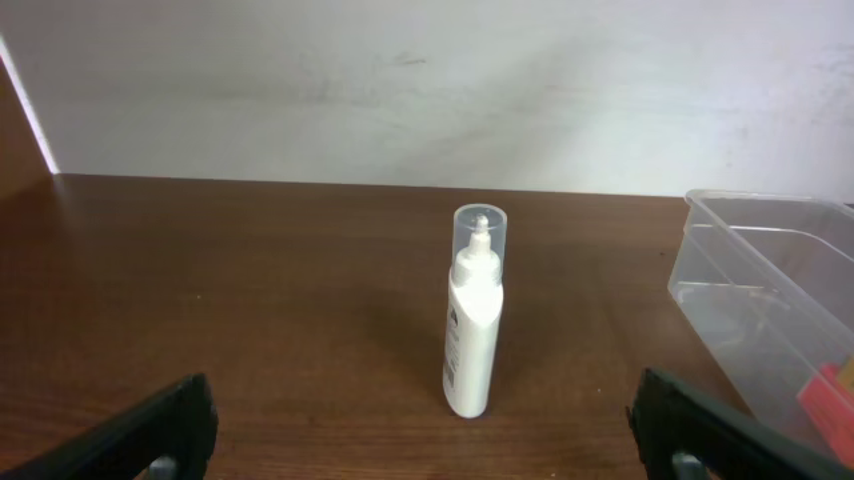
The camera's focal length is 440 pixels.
Question: Is the container @ 761,287 to your left, gripper-wise? (yes/no)
Answer: No

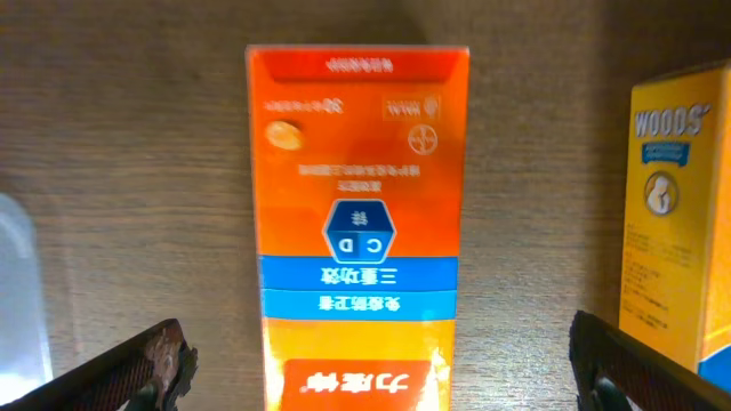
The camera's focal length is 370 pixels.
Question: Is the yellow box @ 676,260 to your left, gripper-wise? (yes/no)
Answer: No

